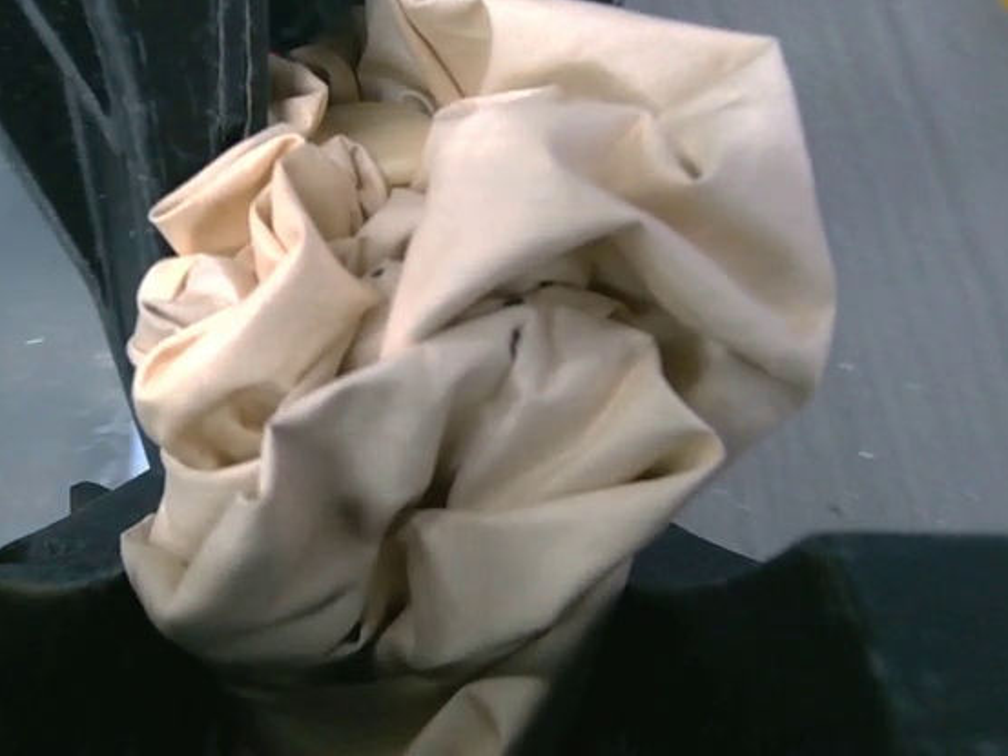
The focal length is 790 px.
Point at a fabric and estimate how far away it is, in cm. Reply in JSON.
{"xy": [476, 356], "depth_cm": 6.1}
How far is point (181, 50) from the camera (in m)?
0.072
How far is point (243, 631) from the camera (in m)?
0.062
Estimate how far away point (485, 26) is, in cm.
7.2
